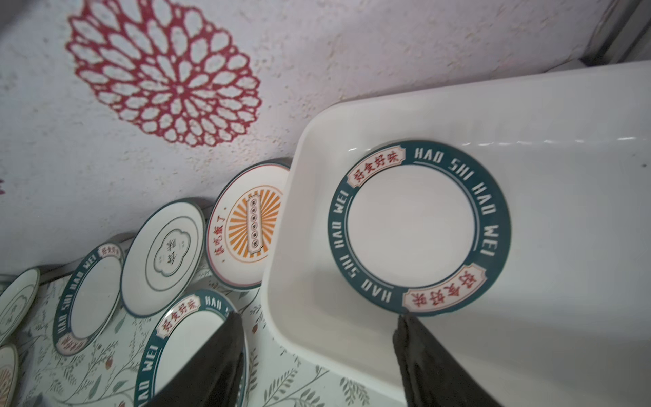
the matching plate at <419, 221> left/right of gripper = Right
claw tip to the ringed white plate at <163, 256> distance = 404 millimetres
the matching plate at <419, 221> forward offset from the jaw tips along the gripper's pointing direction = 150 millimetres
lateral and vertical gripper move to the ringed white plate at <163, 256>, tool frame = Left 270 millimetres / down 171 millimetres
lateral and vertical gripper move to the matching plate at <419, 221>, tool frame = Right 108 millimetres / down 46 millimetres
